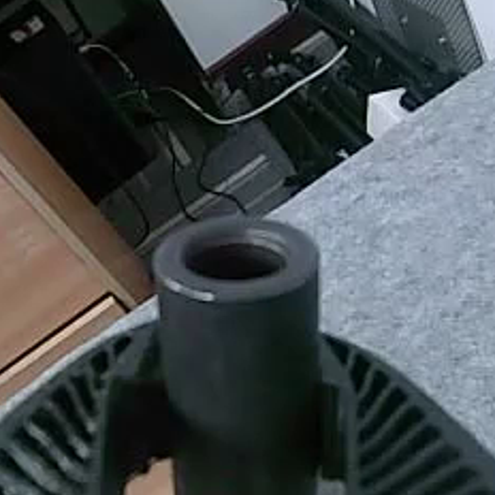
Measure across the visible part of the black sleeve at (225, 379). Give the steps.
Actual size: about 2.0 cm
Opposite edges: (162, 387), (321, 369)
Apparent size = sqrt((321 - 162)^2 + (387 - 369)^2) = 160 px
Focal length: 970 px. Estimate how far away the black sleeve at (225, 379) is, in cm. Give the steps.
Distance from the camera = focal length * actual size / apparent size = 970 * 2.0 / 160 = 12.1 cm
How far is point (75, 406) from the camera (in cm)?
11.0
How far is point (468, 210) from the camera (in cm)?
46.6
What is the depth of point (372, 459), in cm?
10.5
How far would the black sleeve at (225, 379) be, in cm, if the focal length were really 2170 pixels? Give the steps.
Distance from the camera = focal length * actual size / apparent size = 2170 * 2.0 / 160 = 27.1 cm
